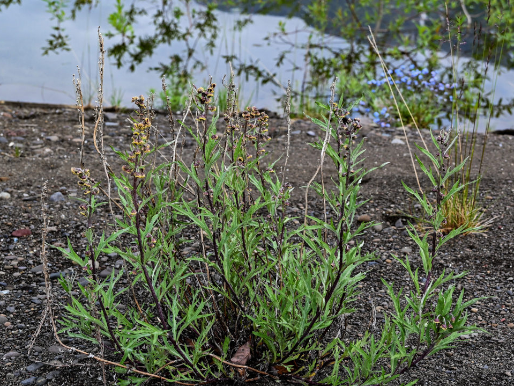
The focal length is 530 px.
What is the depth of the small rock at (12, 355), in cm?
206.1
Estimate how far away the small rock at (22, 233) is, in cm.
301.2
